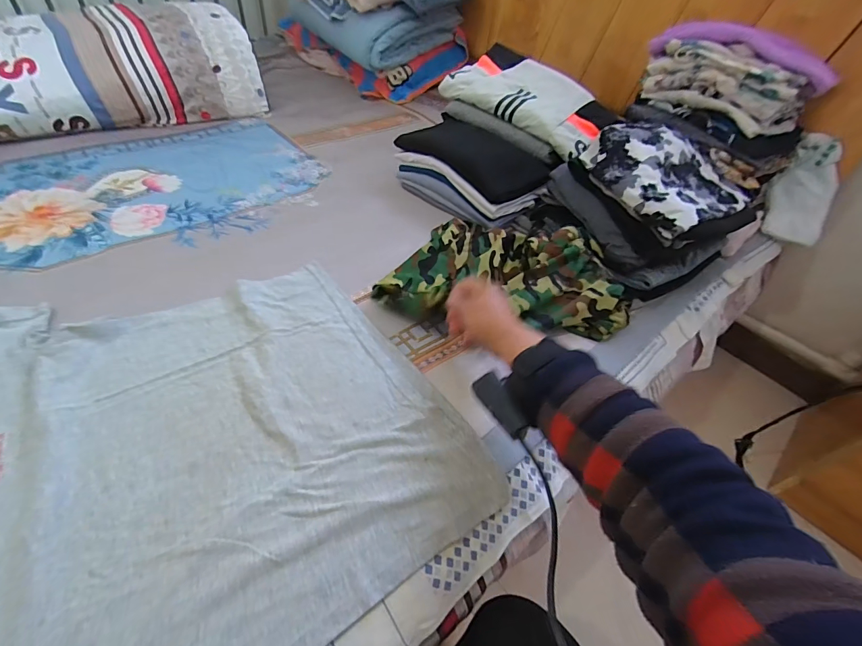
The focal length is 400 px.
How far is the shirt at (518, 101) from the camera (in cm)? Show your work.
Opposite edges: (462, 67), (596, 137)
True size ≈ 32.9 cm
Size in pixels = √((596 - 462)² + (137 - 67)²) = 151 px
Distance from the camera = focal length · true size / size in pixels = 400 · 32.9 / 151 = 87.2 cm
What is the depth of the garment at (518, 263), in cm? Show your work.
Opposite edges: (373, 286), (628, 311)
True size ≈ 40.9 cm
Size in pixels = √((628 - 373)² + (311 - 286)²) = 256 px
Distance from the camera = focal length · true size / size in pixels = 400 · 40.9 / 256 = 63.9 cm
